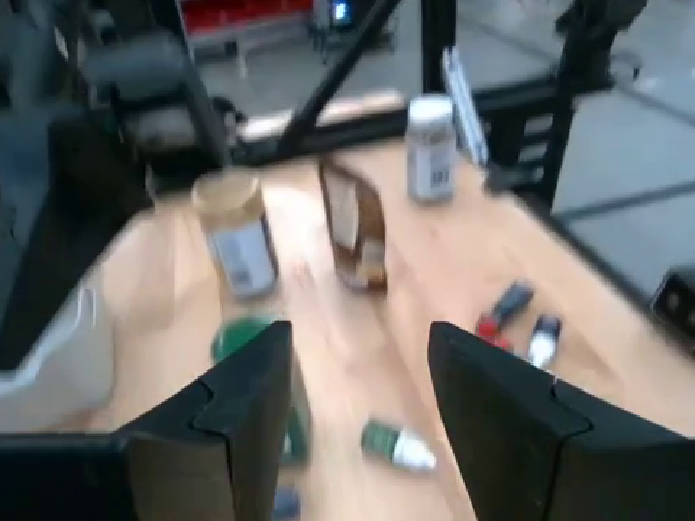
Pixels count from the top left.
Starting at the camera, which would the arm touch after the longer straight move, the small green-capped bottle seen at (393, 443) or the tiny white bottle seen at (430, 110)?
the tiny white bottle

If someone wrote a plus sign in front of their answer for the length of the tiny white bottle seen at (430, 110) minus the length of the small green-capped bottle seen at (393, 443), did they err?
no

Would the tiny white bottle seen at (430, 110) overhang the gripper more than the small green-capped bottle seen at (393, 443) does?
yes

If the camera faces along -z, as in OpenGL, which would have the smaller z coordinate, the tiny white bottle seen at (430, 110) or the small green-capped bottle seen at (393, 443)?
the tiny white bottle

